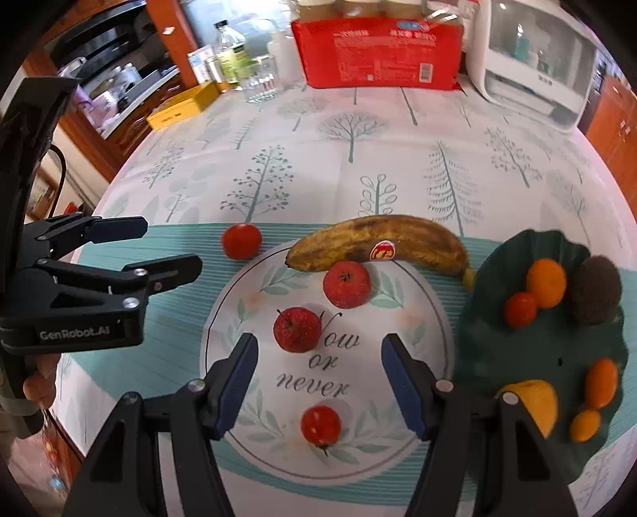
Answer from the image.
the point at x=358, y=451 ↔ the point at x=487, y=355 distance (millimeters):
115
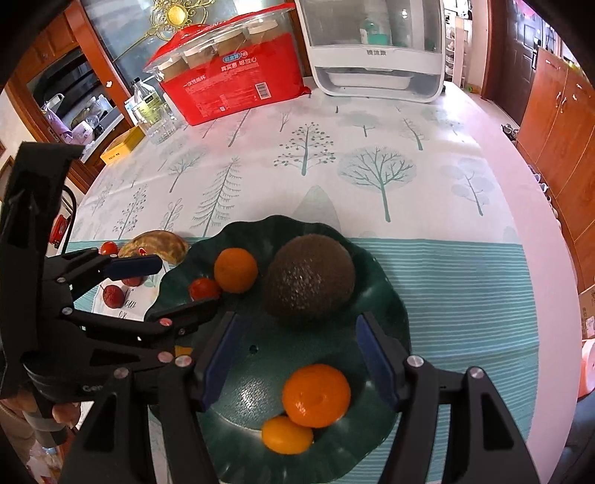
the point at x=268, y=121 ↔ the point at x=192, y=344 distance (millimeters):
374
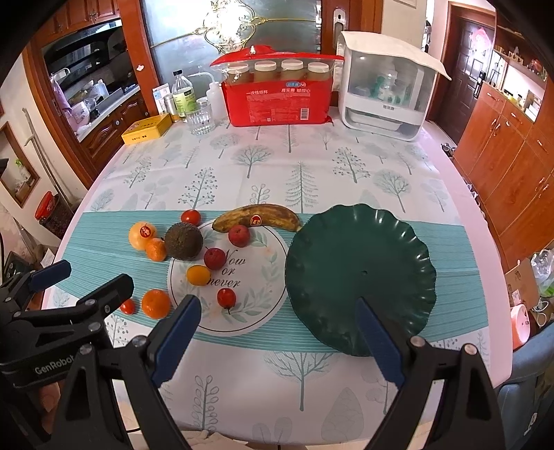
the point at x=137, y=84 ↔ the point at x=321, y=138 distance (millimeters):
2051
